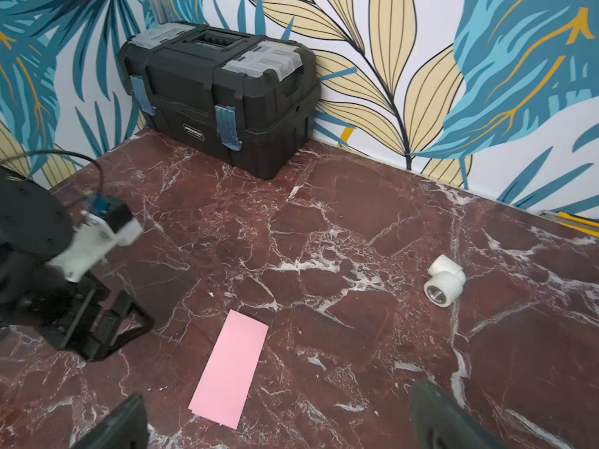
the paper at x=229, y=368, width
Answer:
6.5cm
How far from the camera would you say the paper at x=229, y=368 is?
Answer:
36.1cm
